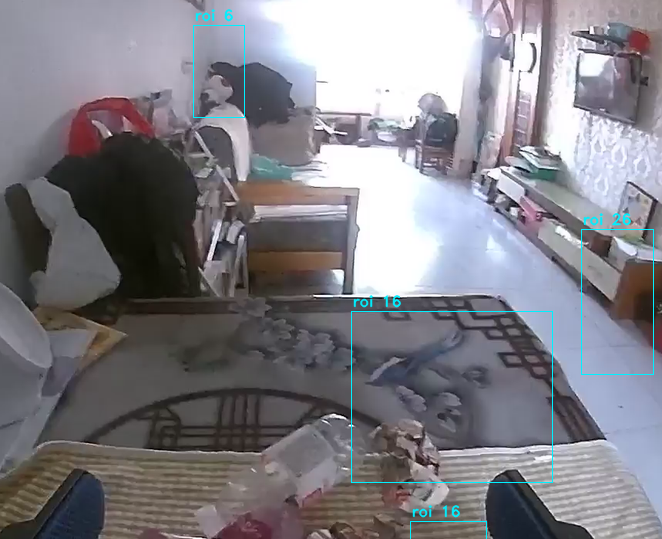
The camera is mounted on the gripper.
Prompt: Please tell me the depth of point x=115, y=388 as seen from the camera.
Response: Approx. 0.54 metres.

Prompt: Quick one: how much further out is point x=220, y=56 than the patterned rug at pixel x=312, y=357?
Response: Approx. 2.63 metres.

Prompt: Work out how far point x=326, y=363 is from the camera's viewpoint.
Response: Approx. 0.62 metres.

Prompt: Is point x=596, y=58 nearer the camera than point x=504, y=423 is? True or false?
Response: False.

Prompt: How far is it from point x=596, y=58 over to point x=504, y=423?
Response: Approx. 3.27 metres.

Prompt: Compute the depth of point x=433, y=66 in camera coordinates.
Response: Approx. 5.08 metres.

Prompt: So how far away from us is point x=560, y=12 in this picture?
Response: Approx. 3.18 metres.

